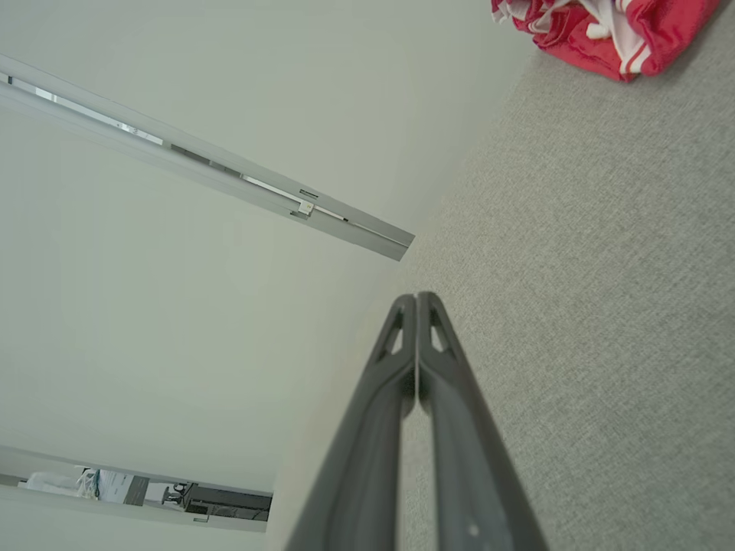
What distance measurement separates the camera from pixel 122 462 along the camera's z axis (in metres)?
1.18

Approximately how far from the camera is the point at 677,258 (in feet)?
0.47

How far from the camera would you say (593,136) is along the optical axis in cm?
21.3

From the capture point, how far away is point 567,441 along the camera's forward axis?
0.17 metres

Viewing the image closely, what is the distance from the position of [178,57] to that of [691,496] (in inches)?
31.35

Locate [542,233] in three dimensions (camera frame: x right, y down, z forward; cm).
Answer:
(10.8, -2.6, 22.5)

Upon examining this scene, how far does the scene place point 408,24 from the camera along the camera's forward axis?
0.61 meters

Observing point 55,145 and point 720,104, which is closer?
point 720,104

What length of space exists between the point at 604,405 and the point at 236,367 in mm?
969

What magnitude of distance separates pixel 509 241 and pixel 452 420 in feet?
0.69

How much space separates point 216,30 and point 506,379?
68.7 centimetres

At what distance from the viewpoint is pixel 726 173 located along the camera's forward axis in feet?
0.45

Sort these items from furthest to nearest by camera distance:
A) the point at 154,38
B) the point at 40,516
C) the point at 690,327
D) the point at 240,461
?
1. the point at 240,461
2. the point at 40,516
3. the point at 154,38
4. the point at 690,327

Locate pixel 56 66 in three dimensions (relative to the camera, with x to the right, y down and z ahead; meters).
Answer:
(-0.507, -0.341, 0.638)

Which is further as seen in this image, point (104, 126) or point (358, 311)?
point (358, 311)

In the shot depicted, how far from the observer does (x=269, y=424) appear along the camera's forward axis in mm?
1120

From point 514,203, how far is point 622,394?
15.4 cm

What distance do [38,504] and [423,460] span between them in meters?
1.09

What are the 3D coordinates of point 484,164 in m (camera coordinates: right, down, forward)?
(0.108, -0.102, 0.342)

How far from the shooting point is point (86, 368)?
3.213 feet

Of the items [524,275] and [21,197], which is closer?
[524,275]

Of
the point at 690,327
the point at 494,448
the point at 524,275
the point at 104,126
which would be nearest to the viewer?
the point at 494,448

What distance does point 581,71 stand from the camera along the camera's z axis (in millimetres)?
248
